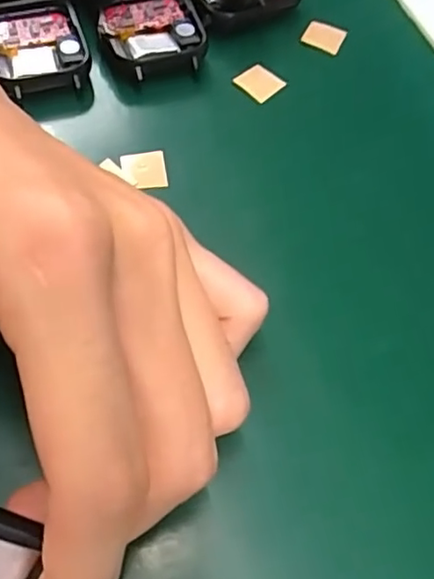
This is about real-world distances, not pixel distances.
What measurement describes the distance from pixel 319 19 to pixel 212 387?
0.586ft

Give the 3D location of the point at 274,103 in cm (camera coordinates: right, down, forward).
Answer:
(2.1, -7.0, 23.3)

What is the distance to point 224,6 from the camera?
236mm

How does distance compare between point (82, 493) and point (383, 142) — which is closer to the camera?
point (82, 493)

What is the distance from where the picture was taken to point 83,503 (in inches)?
4.12

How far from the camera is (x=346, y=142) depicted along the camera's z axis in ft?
0.735

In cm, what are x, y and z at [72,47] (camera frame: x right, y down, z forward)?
(-5.4, -9.1, 22.3)

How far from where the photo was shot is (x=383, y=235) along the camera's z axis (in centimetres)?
20.8

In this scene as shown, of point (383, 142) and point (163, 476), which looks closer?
point (163, 476)

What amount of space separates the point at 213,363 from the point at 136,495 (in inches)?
1.64

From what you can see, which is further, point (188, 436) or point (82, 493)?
point (188, 436)

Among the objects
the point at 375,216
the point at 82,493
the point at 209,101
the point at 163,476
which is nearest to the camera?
the point at 82,493

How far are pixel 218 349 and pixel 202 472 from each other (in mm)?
29

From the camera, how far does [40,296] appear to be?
106mm

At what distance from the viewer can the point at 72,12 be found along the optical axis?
22.7 cm

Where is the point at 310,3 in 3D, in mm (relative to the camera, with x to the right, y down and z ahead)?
(37, -117, 254)

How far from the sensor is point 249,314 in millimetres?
165

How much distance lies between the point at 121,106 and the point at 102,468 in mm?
159

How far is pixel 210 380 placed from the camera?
5.56 inches

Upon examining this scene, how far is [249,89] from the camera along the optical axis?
232 millimetres

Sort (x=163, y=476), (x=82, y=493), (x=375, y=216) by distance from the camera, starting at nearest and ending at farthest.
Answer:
(x=82, y=493) → (x=163, y=476) → (x=375, y=216)

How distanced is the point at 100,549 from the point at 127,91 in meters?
0.170

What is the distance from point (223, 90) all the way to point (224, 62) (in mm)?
14
